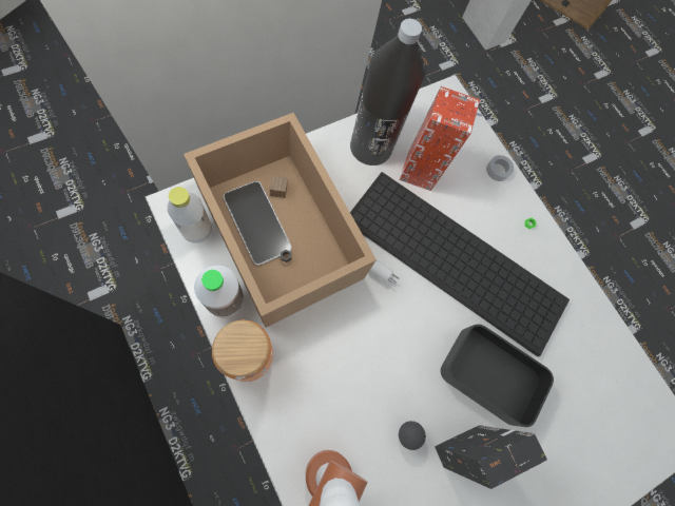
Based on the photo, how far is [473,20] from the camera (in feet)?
6.378

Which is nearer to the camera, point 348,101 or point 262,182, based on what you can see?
point 262,182

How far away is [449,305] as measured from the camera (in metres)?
0.824

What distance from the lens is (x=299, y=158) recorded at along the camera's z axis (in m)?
0.823

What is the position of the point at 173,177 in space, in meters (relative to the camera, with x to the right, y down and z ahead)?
(-0.519, -0.239, 1.406)

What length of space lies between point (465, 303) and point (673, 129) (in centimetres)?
177.7

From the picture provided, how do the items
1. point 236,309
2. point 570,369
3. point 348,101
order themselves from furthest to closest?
point 348,101, point 570,369, point 236,309

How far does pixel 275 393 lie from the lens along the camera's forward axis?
0.744 metres

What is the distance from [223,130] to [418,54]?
31.68 inches

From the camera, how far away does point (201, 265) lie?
797 mm

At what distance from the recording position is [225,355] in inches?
25.00

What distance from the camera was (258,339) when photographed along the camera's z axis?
0.647 meters

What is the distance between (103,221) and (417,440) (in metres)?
1.316

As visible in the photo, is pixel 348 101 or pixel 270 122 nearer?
pixel 270 122

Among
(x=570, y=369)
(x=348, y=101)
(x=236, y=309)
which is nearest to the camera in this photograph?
(x=236, y=309)

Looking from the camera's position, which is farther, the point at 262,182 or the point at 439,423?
the point at 262,182

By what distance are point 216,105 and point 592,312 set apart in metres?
1.023

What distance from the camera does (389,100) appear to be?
0.701 metres

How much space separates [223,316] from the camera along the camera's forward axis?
0.761 metres

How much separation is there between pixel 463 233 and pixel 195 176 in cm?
49.8

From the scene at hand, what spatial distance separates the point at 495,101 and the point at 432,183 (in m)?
1.227

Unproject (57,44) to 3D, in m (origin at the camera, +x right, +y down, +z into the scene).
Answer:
(-1.093, -0.813, 1.734)

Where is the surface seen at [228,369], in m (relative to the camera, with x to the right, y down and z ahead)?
(-0.155, 0.165, 0.630)
